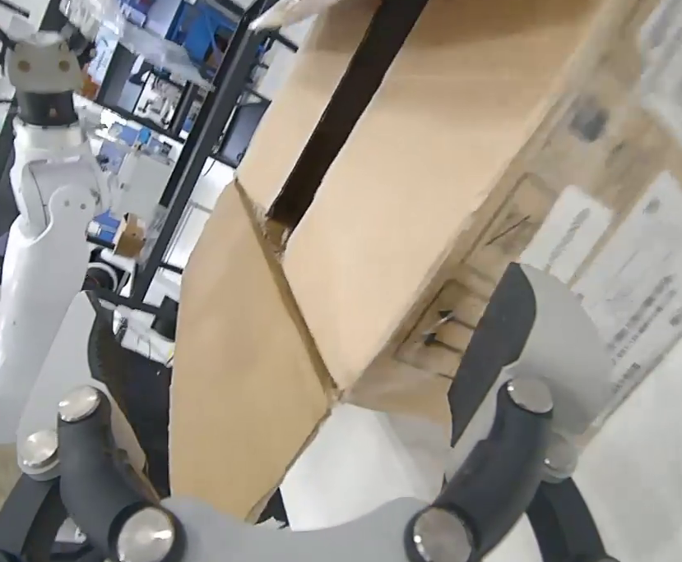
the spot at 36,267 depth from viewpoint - 47.3 cm.
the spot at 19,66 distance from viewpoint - 37.0 cm.
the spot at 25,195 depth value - 44.2 cm.
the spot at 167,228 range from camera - 84.8 cm.
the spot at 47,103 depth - 40.8 cm.
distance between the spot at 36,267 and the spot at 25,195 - 9.3 cm.
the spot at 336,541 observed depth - 6.8 cm.
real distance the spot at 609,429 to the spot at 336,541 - 20.3 cm.
